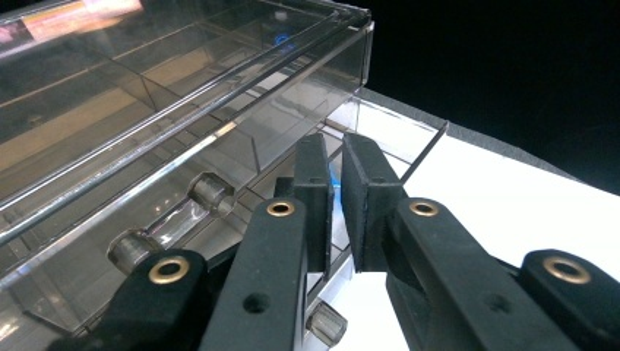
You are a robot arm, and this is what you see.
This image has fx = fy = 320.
how far away is pixel (367, 321) from the camera in this shot
I need it in cm. Format: JSON
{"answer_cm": 15.2}
Tell me the distance from the camera to pixel (535, 47). I need it in cm. Format: JSON
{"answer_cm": 67.2}
Would you say pixel (329, 107) sits under 24 cm away from the camera? Format: JSON
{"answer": true}
Work out how far pixel (120, 261) is from pixel (585, 212). I need it in cm. Format: JSON
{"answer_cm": 24.1}
Less than 8 cm from the camera: is that where pixel (585, 212) is? Format: JSON
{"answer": false}
Which one is deeper in the image, pixel (73, 91) or pixel (120, 261)? Format: JSON
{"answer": "pixel (73, 91)"}
please estimate depth for pixel (323, 59)
I need it in cm. Format: JSON
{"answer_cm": 12.4}
